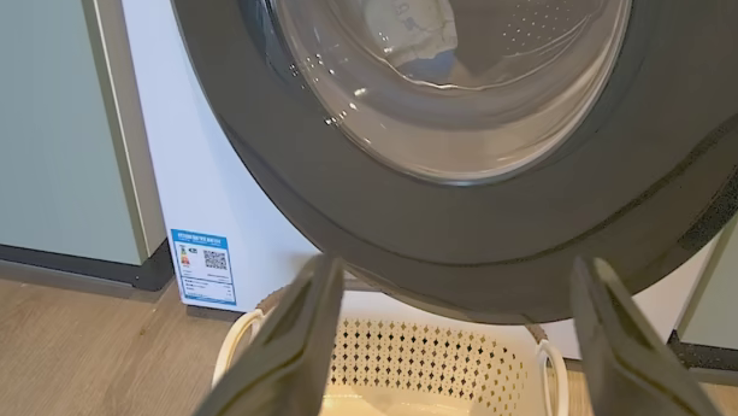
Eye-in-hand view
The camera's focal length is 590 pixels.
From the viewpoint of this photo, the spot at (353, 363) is 69.7 centimetres away.
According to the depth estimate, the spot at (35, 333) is 80.3 centimetres from the camera.
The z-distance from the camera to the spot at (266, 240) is 70.5 centimetres.
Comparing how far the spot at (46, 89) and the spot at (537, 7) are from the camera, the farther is the spot at (46, 89).
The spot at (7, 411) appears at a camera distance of 70.8 centimetres.
